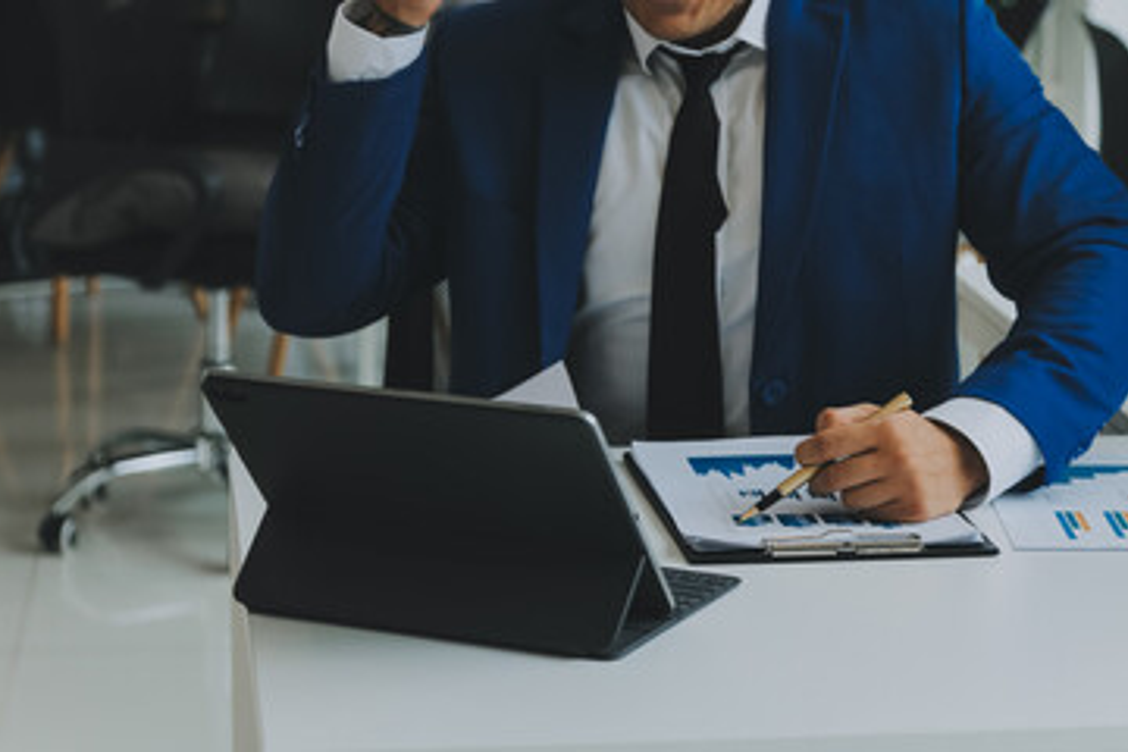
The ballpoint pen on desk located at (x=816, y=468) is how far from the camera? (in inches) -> 70.8 inches
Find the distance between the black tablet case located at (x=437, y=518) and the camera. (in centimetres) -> 165.5 centimetres
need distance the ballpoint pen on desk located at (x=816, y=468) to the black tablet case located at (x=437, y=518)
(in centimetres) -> 26.2 centimetres
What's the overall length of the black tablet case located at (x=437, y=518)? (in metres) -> 0.300 metres
